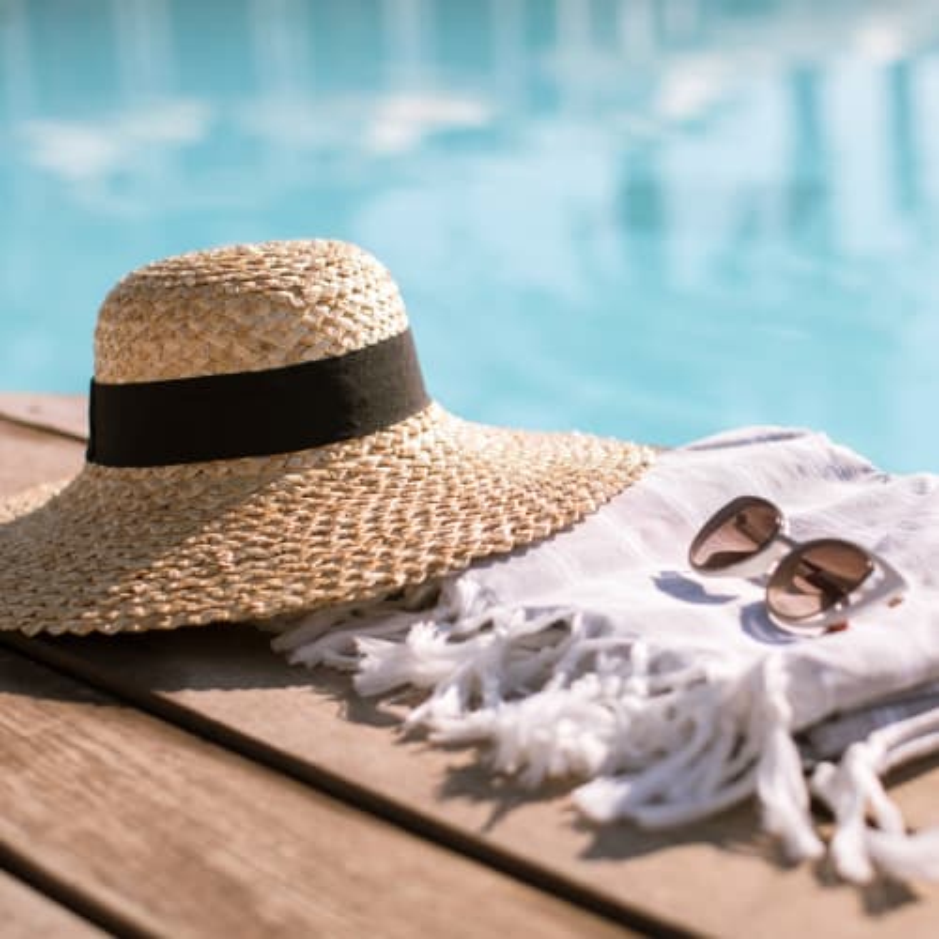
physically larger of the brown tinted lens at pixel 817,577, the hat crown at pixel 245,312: the hat crown
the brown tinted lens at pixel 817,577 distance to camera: 1192 mm
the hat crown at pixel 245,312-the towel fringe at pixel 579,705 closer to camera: the towel fringe
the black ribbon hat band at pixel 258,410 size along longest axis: 200 mm
